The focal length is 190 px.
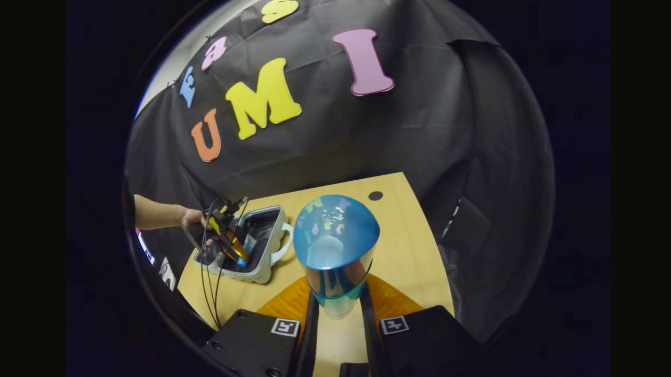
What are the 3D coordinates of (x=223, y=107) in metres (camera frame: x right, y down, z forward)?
(-0.545, -0.471, 0.716)

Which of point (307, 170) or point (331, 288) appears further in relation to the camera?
point (307, 170)

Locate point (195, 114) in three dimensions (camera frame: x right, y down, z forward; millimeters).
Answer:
(-763, -491, 736)

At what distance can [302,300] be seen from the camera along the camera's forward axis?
0.092 meters

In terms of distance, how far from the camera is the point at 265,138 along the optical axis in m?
0.804

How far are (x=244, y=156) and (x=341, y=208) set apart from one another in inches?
36.91

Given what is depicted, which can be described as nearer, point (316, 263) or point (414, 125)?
point (316, 263)

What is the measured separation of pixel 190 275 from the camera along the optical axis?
1.855 ft

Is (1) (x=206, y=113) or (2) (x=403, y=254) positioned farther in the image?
(1) (x=206, y=113)

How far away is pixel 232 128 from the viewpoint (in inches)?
30.89

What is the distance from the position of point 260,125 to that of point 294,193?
419 millimetres

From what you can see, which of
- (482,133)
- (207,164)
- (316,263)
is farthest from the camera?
(207,164)

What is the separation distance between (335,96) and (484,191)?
86.8 centimetres

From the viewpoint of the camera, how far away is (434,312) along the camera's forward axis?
6.3 cm

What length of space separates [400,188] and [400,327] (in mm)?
707

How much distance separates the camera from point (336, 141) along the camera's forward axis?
0.788 metres

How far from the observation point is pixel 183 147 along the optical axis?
0.868m

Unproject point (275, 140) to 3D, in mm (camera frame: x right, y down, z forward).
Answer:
(-274, -258, 806)

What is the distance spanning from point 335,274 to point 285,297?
59mm

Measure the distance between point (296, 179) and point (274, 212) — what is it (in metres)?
0.277

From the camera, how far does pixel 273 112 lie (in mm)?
732

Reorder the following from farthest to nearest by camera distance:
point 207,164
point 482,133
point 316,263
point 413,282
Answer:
1. point 207,164
2. point 482,133
3. point 413,282
4. point 316,263

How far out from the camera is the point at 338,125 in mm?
745
